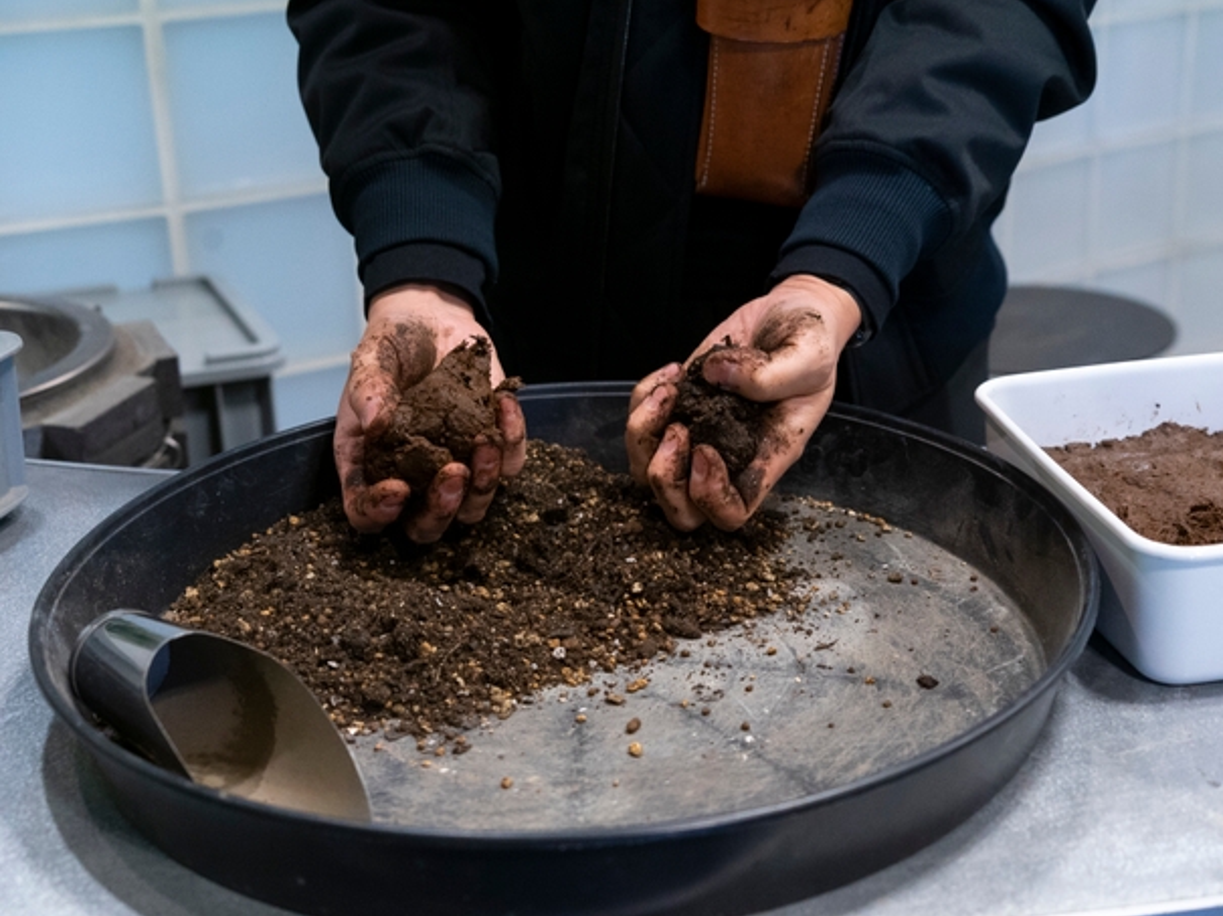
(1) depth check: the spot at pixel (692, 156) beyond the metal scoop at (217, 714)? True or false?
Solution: True.
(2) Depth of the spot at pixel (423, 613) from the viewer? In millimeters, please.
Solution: Approximately 998 mm.
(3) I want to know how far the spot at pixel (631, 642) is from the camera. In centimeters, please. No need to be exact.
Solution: It's about 101 cm away.
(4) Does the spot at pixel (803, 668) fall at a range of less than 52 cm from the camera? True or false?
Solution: False.
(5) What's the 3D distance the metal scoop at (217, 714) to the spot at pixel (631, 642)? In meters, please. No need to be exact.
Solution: About 0.22 m apart.
